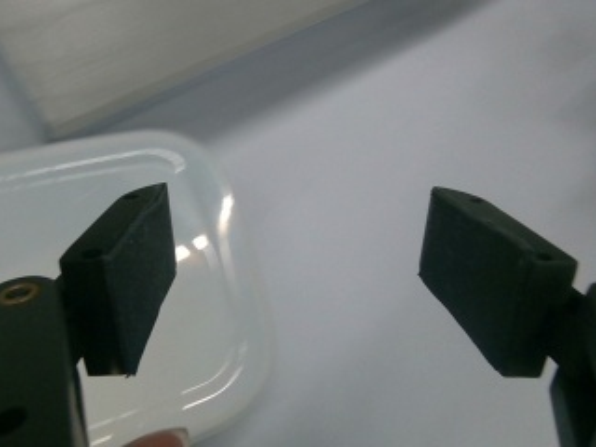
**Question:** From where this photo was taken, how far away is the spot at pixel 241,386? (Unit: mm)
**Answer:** 189mm.

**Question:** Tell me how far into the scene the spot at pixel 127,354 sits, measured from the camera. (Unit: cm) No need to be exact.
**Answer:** 8cm.

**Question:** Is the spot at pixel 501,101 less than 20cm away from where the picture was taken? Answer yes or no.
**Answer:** No.

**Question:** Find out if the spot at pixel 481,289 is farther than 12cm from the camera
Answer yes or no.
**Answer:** No.

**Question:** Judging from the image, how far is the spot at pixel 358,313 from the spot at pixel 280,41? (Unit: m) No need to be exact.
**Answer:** 0.18m.

